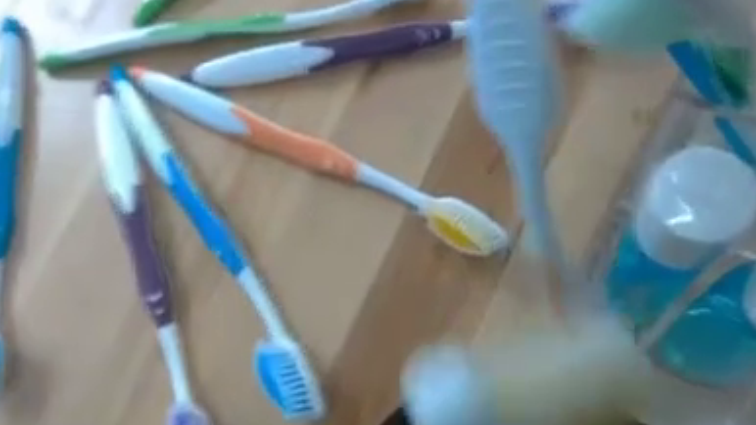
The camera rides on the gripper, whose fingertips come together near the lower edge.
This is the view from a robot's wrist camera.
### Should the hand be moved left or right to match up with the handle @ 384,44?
left

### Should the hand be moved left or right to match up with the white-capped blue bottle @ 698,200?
right

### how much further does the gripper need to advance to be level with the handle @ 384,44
8.0 in

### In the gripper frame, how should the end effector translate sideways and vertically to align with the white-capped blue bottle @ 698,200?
right: 2.2 in / up: 0.9 in

